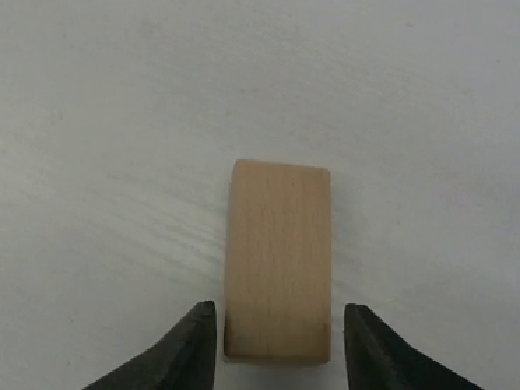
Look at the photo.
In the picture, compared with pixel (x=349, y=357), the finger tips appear higher.
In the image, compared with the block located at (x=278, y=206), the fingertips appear lower.
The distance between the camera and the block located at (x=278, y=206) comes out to 14.8 centimeters.
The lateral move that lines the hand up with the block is 0.2 centimeters left.
